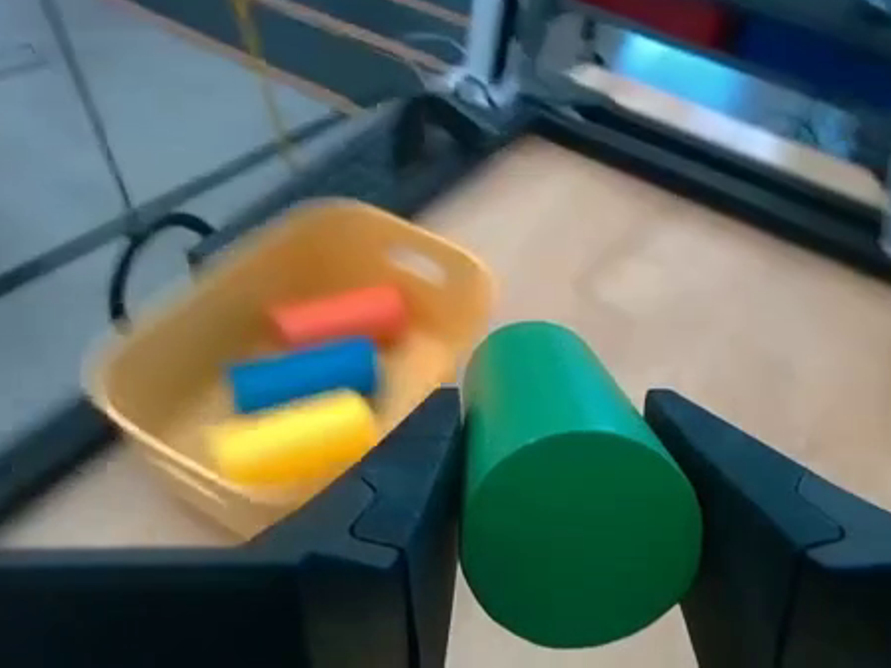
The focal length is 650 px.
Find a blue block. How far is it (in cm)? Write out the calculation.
Location: (332, 367)
Endpoints: (230, 385), (377, 364)
Size in the image = sqrt((377 - 230)**2 + (385 - 364)**2) = 148 px
Physical size ~ 6.0 cm
Depth = focal length * physical size / size in the image = 650 * 6.0 / 148 = 26.4 cm
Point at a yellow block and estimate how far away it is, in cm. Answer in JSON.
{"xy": [292, 446], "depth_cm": 24.2}
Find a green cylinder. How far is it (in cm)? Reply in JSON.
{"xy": [578, 502], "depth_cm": 7.4}
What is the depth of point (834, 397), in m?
0.36
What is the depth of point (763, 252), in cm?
45.6
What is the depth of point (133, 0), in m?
2.58
